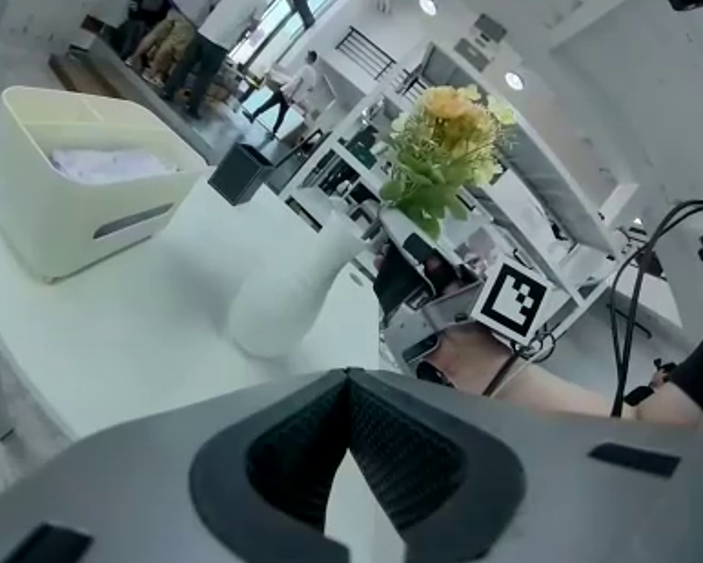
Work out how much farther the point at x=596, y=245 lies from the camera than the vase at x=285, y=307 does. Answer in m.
1.34
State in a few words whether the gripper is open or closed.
Closed, fingertips together
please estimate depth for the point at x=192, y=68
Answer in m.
1.82
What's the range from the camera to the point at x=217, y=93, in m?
2.65
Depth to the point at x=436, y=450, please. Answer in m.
0.07
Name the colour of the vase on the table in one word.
White
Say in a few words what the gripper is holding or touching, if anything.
Nothing
